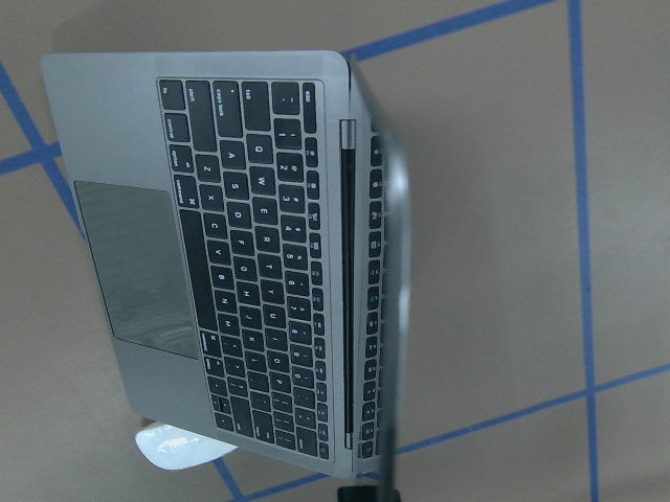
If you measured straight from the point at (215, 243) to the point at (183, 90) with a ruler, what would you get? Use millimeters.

About 95 millimeters, straight-line.

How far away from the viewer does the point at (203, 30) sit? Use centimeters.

33.1 centimeters or so.

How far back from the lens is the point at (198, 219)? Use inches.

Estimated at 12.3 inches.

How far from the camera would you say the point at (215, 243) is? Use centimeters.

31.5 centimeters from the camera.

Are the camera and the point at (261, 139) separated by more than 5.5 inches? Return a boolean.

True

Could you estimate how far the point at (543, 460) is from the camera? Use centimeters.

Approximately 56.1 centimeters.

